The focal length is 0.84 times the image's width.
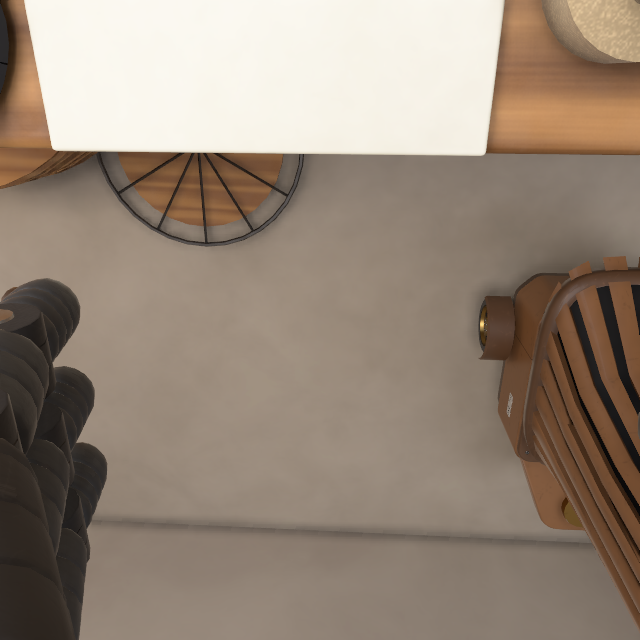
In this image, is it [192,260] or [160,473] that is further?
[160,473]

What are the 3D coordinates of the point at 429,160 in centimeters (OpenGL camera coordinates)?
(23.0, 33.5, -113.8)

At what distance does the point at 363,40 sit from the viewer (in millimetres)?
407

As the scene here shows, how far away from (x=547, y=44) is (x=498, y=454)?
1.209m

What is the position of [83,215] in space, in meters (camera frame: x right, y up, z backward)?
(-0.537, 0.237, -1.229)

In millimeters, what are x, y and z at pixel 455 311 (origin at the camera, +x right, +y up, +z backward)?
(319, 20, -1274)

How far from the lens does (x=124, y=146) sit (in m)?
0.448

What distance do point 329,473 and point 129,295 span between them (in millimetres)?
709

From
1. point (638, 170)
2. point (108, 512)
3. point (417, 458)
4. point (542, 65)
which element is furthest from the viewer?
point (108, 512)

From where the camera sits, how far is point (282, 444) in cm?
146.0

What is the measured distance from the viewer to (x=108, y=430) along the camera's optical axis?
1473 millimetres

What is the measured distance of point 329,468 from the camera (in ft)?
4.870

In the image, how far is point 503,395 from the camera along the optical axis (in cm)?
123.0

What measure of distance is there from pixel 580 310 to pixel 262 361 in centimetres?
73.8

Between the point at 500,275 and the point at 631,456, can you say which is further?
the point at 500,275

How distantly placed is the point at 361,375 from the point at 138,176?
697mm

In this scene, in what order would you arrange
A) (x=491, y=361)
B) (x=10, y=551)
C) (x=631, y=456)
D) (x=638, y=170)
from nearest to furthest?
(x=10, y=551), (x=631, y=456), (x=638, y=170), (x=491, y=361)

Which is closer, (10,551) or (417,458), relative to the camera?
(10,551)

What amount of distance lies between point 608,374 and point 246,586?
1.032 meters

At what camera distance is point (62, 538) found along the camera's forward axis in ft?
0.373

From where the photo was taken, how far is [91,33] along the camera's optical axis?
415 mm

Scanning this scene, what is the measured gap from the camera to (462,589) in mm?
1400

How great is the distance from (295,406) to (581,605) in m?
0.873
